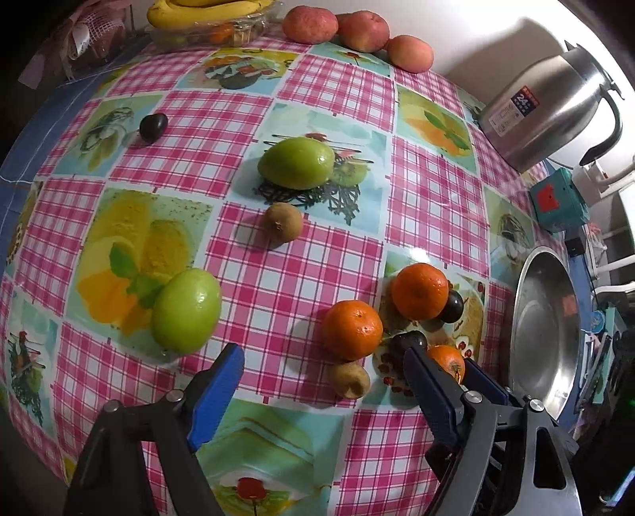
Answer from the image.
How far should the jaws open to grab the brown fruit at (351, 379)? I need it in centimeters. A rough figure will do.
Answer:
2 centimeters
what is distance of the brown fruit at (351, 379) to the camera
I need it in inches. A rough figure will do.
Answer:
5 inches
